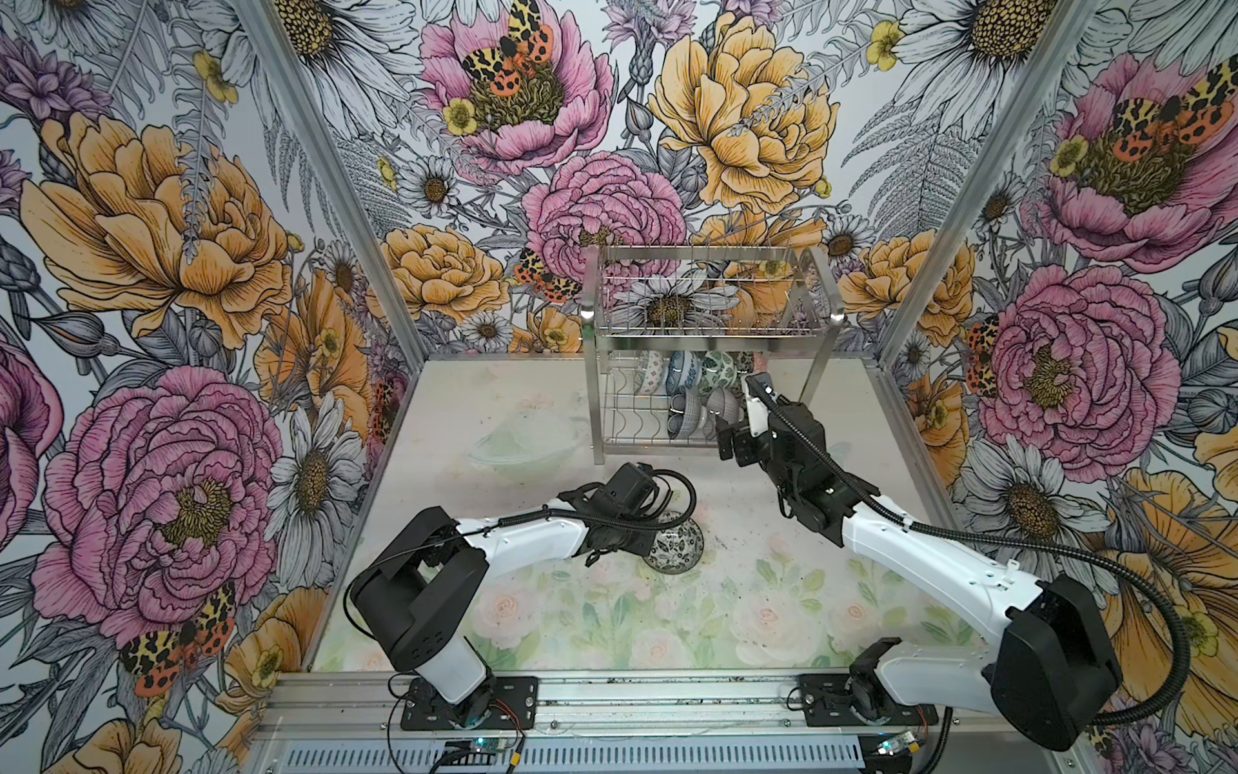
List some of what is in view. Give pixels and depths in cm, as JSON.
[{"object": "blue rose pattern bowl", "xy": [674, 362], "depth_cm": 114.4}, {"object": "pale green geometric bowl", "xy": [650, 360], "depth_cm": 104.0}, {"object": "dark blue floral bowl", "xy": [676, 402], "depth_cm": 106.1}, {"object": "green leaf pattern bowl", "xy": [721, 370], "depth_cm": 104.3}, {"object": "two-tier steel dish rack", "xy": [676, 331], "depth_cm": 122.1}, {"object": "white slotted cable duct", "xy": [293, 757], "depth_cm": 71.0}]
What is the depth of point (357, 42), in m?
0.76
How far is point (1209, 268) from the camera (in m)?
0.58
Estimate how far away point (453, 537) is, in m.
0.50
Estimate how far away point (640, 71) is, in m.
0.80
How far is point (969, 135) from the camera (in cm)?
88.0
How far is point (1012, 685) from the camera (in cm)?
43.9
